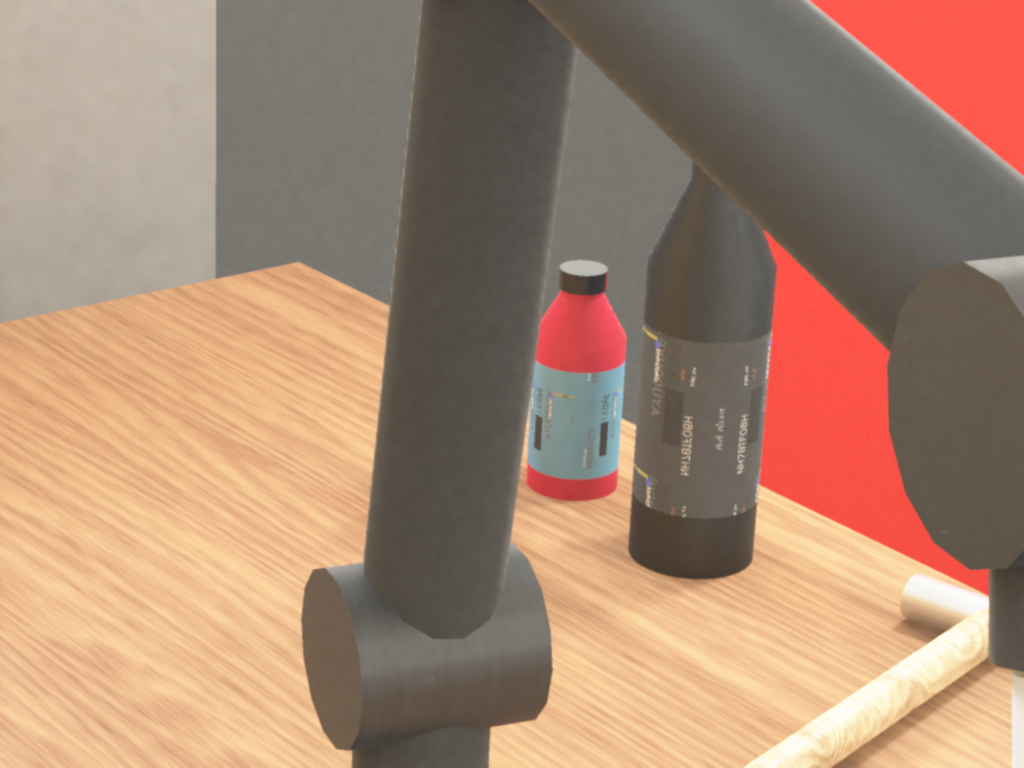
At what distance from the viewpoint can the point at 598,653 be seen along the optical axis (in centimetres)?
147.2

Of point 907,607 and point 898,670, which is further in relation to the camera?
point 907,607

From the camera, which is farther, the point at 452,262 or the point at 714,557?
the point at 714,557

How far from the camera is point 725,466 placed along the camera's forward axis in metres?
1.543

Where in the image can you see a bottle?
(702, 388)

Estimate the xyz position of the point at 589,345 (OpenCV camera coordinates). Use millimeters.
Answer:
(48, -24, 1631)

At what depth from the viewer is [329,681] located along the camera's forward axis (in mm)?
1146

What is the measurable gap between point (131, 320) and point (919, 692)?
29.82 inches

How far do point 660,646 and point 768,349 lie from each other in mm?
189

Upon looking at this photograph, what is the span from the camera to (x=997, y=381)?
0.666m

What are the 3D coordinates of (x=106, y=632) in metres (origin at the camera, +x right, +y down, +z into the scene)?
(-0.226, 0.139, 1.470)

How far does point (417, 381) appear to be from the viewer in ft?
3.471

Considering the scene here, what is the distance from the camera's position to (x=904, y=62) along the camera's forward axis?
2.937 metres

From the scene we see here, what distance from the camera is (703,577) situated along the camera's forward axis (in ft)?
5.141

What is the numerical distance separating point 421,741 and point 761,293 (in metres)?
0.465

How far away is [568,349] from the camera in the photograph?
163.1cm

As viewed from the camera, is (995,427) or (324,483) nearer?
(995,427)

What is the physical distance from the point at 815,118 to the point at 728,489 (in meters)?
0.792
